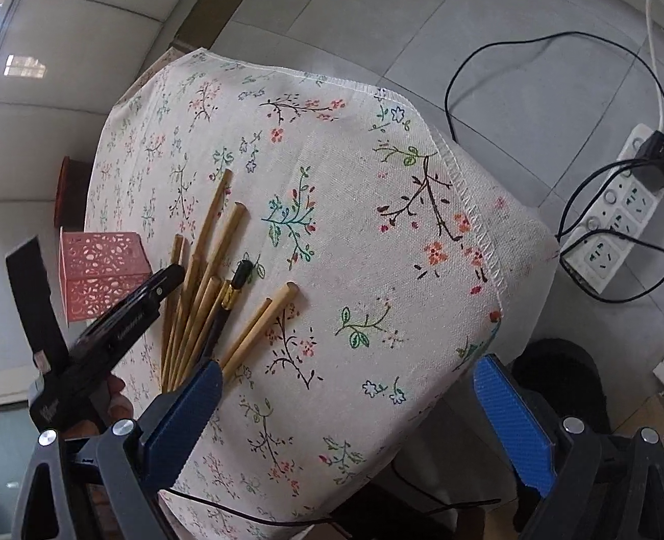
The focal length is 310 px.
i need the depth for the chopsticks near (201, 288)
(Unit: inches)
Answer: 9.0 inches
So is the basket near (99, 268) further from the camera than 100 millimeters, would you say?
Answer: yes
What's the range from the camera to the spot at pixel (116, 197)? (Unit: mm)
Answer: 379 millimeters
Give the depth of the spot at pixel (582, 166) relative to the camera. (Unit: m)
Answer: 0.268 meters
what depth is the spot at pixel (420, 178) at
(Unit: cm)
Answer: 13.6 centimeters
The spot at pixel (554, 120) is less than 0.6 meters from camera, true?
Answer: yes
